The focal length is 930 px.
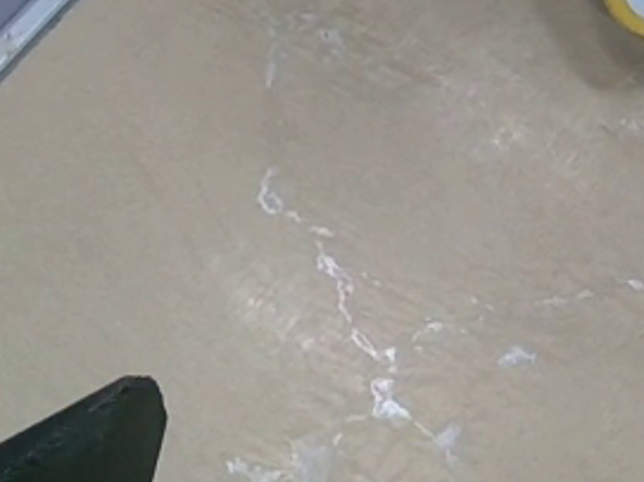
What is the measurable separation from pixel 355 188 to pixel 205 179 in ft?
0.182

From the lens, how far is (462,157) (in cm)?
34.3

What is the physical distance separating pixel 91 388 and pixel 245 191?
8.9 centimetres

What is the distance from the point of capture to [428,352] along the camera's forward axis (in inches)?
12.99

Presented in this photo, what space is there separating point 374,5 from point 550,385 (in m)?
0.160

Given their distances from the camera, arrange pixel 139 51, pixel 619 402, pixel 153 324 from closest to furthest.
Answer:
pixel 619 402, pixel 153 324, pixel 139 51

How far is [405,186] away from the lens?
0.343 m

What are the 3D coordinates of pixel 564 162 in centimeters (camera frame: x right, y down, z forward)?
(9.1, -2.9, 33.9)

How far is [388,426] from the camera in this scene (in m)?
0.326

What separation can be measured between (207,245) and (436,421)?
10.4cm

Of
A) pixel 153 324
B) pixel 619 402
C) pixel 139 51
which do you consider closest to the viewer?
pixel 619 402

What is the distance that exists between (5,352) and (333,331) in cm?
11.7

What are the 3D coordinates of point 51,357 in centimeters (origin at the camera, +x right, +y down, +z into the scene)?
(-9.5, 4.1, 34.5)

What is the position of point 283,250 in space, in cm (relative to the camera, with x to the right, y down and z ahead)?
(-1.3, 0.3, 34.3)

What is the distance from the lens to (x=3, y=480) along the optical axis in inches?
4.01

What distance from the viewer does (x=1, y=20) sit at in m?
0.406

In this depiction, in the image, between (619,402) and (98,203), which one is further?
(98,203)

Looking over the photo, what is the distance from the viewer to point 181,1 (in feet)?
1.207

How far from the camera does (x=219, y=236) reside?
34.7 cm

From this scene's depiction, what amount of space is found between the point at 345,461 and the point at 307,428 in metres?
0.018

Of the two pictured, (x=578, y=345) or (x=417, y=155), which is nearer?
(x=578, y=345)

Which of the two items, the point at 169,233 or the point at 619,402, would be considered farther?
the point at 169,233

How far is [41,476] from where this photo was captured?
10.8 cm
